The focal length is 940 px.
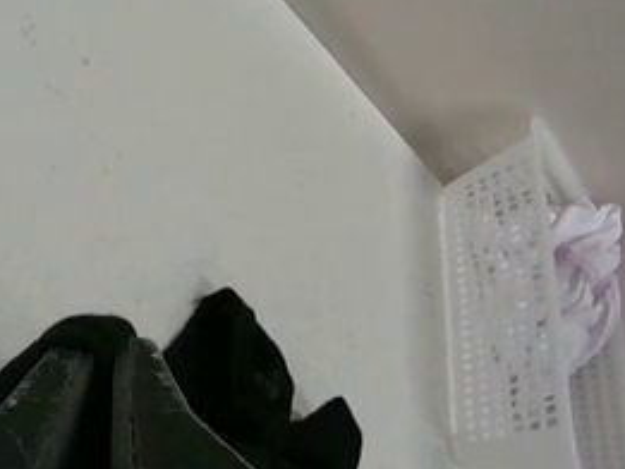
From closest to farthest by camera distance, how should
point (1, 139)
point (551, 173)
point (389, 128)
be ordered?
point (1, 139)
point (389, 128)
point (551, 173)

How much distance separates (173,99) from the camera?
0.550 metres

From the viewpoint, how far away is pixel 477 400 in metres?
0.801

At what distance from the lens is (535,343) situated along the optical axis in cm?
79.6

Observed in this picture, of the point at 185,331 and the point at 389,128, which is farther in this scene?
the point at 389,128

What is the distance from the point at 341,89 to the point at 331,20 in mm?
59

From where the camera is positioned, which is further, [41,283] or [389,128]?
[389,128]

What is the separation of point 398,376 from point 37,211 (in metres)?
0.393

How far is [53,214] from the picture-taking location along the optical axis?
1.417 ft

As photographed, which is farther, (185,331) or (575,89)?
(575,89)

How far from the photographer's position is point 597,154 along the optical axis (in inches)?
37.44

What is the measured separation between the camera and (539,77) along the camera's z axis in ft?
2.801

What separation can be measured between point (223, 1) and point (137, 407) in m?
0.559

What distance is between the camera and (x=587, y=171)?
97.6 centimetres

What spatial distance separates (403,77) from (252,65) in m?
0.239

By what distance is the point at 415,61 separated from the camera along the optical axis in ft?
2.751

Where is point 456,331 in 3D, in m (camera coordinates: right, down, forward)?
(0.121, 0.085, 0.846)

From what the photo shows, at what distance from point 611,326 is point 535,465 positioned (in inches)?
11.39

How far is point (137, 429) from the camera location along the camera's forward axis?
0.327 feet

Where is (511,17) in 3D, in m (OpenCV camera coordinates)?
(0.155, -0.173, 0.792)

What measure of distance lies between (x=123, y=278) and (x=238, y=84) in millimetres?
205

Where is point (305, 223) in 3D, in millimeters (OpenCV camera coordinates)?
(-7, -7, 662)

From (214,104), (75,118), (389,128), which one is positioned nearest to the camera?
(75,118)
